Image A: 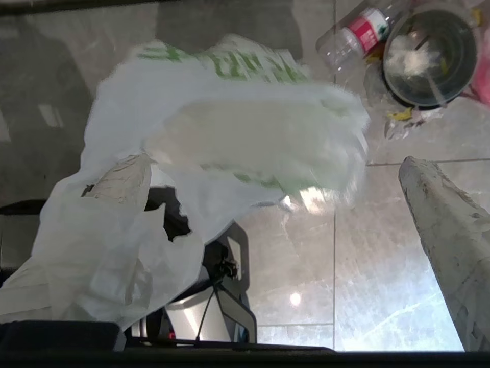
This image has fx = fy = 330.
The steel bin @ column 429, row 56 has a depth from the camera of 59.3 cm.
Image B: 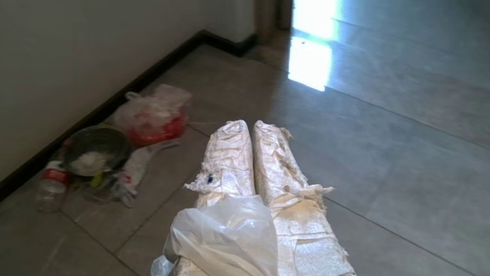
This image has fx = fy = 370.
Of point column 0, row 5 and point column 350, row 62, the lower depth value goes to point column 0, row 5.
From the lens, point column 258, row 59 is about 131.7 cm away.
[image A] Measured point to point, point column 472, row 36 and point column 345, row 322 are 67.1 cm apart.
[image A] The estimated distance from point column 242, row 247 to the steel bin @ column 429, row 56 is 55.0 cm.
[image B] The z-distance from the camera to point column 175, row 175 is 96.4 cm.
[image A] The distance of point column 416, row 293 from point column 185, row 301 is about 56.9 cm.
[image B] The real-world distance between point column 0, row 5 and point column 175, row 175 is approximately 55.2 cm.
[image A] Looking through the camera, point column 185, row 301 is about 55.5 cm away.
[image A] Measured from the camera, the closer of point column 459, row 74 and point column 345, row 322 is point column 459, row 74.
